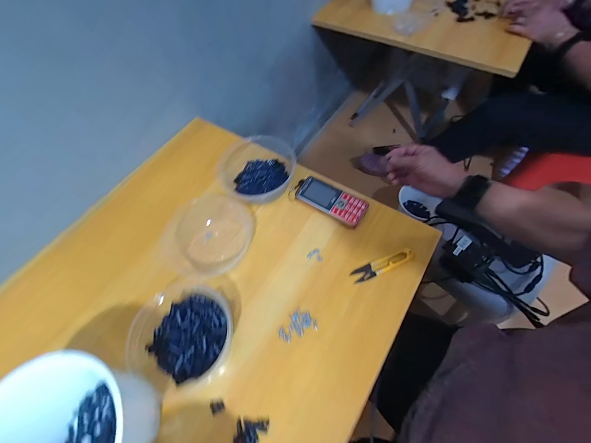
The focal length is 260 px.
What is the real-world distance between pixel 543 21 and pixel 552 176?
44.5cm

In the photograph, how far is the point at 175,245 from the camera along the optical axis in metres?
0.44

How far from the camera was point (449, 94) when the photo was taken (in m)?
1.31

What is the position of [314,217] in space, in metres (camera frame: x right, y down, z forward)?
(0.035, -0.007, 0.464)

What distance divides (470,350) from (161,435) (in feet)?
1.41

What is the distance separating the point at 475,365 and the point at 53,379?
547mm

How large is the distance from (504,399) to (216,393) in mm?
336

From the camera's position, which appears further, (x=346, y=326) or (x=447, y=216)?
(x=447, y=216)

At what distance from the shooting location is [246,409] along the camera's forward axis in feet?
1.11

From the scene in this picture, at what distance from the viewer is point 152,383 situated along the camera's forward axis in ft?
1.15

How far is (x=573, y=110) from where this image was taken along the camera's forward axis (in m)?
0.62

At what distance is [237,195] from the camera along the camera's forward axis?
1.539ft

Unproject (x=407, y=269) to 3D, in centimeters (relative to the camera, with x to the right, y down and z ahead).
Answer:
(18.2, 7.8, 41.6)

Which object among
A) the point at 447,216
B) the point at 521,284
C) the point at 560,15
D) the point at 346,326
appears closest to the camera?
the point at 346,326

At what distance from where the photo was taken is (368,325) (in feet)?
1.29

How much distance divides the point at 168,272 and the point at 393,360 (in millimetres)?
402

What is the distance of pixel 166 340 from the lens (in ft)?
1.20

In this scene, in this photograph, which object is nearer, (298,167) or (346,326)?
(346,326)

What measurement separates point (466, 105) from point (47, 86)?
4.864 ft

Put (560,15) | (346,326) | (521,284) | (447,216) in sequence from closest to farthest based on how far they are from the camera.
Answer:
(346,326)
(447,216)
(521,284)
(560,15)

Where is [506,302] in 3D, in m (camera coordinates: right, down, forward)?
(0.459, 0.178, 0.557)

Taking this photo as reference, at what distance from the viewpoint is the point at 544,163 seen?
797 millimetres

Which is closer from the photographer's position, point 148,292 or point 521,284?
point 148,292
